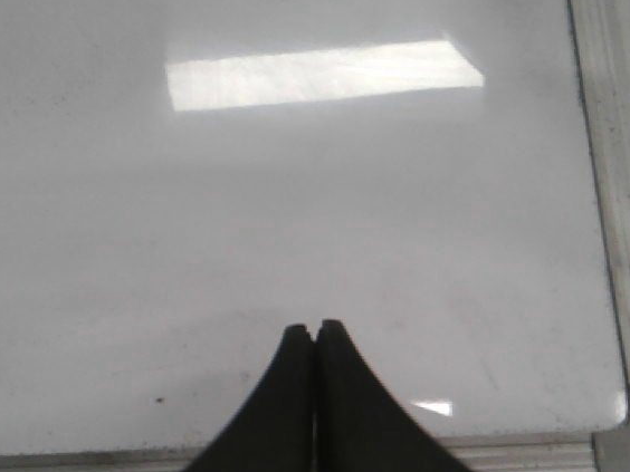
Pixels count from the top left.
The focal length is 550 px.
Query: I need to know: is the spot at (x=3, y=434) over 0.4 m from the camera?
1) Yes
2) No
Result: 2)
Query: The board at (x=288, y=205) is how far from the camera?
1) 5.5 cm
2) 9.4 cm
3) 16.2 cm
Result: 3)
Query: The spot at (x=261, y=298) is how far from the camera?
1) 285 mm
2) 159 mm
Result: 2)
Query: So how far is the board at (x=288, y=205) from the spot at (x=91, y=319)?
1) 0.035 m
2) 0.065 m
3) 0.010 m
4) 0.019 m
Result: 2)
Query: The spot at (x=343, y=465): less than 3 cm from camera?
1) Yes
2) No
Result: 2)
